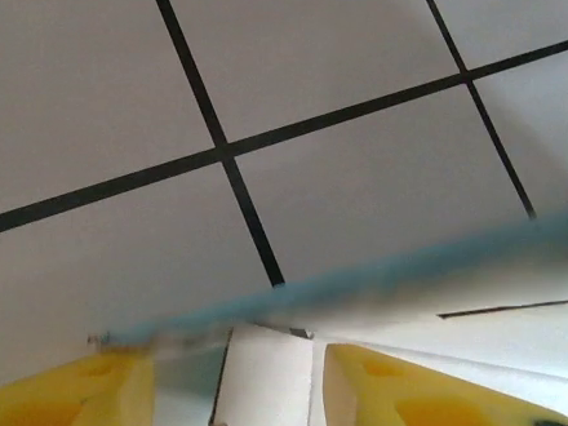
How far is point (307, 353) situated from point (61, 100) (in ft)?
0.290

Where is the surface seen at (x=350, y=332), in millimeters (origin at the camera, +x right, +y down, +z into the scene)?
(17, 32, 142)

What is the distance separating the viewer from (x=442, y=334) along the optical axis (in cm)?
15.6

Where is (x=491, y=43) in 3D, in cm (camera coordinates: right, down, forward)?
(7.7, -6.4, 19.5)

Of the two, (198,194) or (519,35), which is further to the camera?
(519,35)

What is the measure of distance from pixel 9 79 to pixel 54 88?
10 mm

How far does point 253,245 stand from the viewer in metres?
0.133

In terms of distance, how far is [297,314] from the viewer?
135mm

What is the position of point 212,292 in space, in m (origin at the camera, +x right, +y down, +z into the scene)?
(-0.018, 0.019, 0.126)

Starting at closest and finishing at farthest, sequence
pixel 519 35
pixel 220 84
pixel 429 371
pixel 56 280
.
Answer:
pixel 429 371 → pixel 56 280 → pixel 220 84 → pixel 519 35

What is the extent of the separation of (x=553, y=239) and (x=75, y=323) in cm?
15.9

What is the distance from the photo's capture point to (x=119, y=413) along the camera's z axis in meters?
0.068

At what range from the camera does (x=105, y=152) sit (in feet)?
0.393

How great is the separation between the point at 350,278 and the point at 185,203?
0.051 metres

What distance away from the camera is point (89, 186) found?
0.117 meters

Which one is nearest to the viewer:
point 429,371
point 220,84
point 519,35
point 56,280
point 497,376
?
point 429,371

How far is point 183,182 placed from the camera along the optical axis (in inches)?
5.03

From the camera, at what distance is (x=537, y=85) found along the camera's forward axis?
0.664ft

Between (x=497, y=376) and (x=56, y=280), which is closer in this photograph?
(x=56, y=280)

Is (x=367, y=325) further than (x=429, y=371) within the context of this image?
Yes

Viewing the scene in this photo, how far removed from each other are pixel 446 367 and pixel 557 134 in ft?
0.338

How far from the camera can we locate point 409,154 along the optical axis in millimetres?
165
